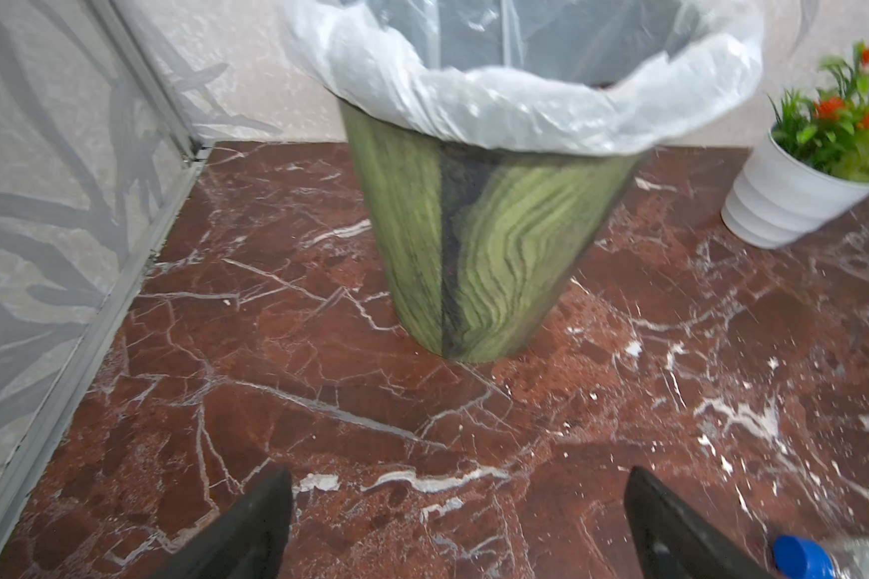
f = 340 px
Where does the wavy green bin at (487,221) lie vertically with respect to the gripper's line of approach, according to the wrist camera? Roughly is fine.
up by 0.04 meters
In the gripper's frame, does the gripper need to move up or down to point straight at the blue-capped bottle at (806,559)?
down
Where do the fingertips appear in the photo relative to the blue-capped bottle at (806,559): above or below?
above
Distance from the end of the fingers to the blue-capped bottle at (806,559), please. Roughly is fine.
0.33 meters
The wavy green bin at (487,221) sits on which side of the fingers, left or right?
right
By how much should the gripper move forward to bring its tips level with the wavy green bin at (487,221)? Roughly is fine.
0.12 meters
